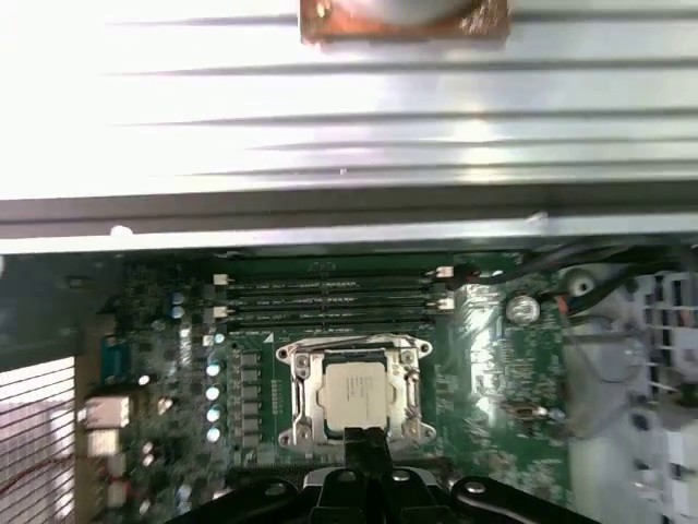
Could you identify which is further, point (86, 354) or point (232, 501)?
point (86, 354)

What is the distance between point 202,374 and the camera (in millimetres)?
282

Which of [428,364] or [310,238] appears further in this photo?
[428,364]

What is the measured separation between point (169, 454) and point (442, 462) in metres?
0.176

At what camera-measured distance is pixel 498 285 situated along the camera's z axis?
0.960 feet

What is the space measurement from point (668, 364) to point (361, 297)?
205 millimetres

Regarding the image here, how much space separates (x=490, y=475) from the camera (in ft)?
0.930

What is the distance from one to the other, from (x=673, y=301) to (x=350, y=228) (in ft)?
0.817

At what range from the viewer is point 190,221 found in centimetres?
14.2

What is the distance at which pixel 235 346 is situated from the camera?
0.930ft

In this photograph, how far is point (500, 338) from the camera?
0.290 m

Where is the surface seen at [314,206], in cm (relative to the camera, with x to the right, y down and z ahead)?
(-1.1, -2.0, 14.1)

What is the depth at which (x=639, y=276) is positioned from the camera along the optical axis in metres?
0.304

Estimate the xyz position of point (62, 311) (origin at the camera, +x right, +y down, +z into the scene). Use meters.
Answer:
(-0.154, 0.024, 0.230)

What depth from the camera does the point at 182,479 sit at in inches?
10.82

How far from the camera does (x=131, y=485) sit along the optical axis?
268mm

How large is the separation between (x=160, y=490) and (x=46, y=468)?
0.072 metres

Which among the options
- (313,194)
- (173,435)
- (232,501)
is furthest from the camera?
(173,435)

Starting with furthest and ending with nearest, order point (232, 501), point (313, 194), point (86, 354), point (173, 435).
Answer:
point (173, 435), point (86, 354), point (313, 194), point (232, 501)

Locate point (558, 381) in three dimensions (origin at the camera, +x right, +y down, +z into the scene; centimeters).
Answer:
(14.1, 7.7, 28.9)

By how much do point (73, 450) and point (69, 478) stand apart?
0.015 m

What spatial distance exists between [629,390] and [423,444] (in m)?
0.156

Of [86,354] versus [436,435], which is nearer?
[86,354]
